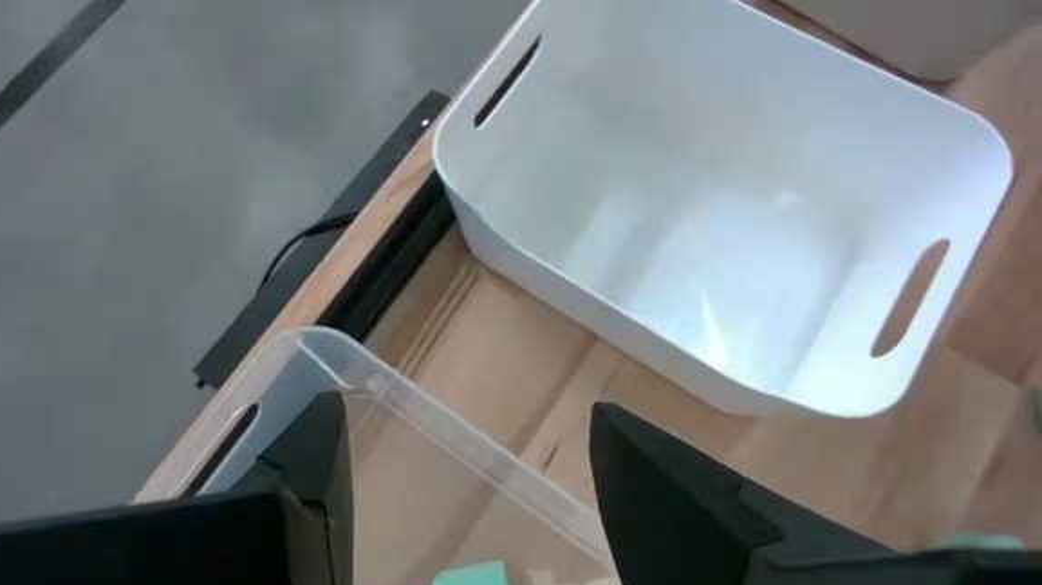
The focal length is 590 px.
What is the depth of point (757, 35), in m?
0.249
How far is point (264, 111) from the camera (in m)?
1.302
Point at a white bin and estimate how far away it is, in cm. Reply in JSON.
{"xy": [710, 181], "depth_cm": 30.9}
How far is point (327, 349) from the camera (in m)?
0.271
